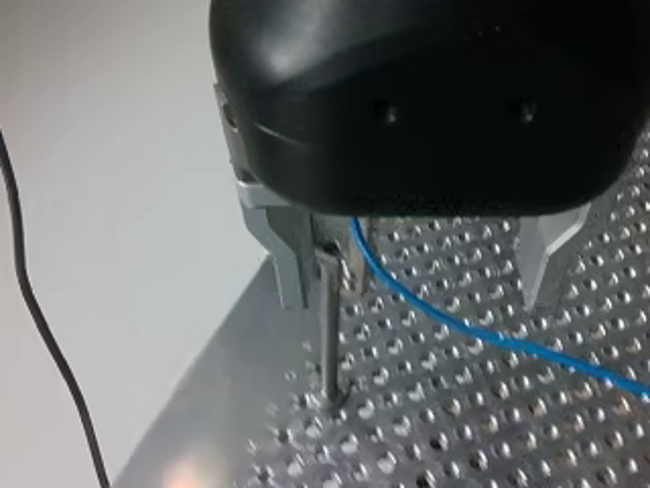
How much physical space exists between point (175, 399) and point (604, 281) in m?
0.255

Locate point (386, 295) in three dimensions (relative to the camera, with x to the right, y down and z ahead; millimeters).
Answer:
(36, 30, 356)

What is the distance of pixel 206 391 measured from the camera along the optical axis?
32.2 cm

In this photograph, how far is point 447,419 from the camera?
1.017ft

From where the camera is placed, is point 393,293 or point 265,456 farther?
point 393,293

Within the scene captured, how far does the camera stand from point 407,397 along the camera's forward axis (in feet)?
1.042

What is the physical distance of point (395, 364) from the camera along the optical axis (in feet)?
1.078

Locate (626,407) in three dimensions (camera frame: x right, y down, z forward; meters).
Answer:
(0.159, 0.086, 0.313)

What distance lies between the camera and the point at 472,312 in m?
0.348

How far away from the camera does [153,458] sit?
0.301 metres

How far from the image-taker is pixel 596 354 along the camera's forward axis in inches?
13.06

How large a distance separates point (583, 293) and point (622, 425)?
3.19 inches

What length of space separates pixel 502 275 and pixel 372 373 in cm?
10.3

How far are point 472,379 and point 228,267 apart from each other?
168mm

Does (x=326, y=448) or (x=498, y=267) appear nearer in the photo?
(x=326, y=448)

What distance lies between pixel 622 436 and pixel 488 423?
6.9cm

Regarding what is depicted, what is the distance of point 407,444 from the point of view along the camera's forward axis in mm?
303

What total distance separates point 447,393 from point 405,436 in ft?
0.108

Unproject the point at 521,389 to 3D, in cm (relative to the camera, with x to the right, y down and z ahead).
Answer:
(10.5, 7.8, 32.3)

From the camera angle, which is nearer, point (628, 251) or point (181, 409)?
point (181, 409)

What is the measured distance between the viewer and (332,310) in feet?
0.816
